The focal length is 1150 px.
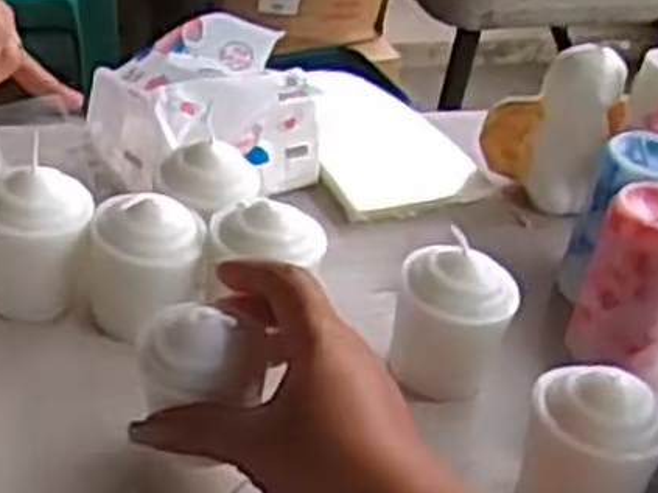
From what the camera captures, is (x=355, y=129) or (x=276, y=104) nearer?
(x=276, y=104)

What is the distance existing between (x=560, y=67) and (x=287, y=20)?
1333mm

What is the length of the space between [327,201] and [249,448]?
0.926ft

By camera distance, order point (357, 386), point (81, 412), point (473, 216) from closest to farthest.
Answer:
point (357, 386) < point (81, 412) < point (473, 216)

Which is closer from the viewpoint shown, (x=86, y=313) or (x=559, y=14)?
(x=86, y=313)

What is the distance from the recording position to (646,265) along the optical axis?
0.59 m

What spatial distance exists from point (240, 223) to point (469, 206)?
0.730ft

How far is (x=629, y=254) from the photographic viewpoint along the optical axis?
58.9 centimetres

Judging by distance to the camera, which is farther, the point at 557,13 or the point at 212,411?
the point at 557,13

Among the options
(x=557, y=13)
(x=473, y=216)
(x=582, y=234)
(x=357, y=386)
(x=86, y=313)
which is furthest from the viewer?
(x=557, y=13)

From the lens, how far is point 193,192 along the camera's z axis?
58.9 centimetres

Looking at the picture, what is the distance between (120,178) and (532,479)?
0.29m

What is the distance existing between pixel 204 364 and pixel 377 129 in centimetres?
33.4

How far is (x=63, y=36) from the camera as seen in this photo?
4.933 feet

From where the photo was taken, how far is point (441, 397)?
57.8cm

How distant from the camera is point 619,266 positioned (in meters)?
0.59

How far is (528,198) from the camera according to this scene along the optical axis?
0.75 m

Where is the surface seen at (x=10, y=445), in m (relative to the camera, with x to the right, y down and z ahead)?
(-0.142, 0.089, 0.503)

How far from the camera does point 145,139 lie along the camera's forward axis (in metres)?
0.65

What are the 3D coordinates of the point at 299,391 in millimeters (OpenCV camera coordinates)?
(-11, 54, 431)

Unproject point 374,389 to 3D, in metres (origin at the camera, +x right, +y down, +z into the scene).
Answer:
(0.017, 0.054, 0.434)

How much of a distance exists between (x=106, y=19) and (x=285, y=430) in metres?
1.22

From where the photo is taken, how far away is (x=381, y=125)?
76.4 centimetres
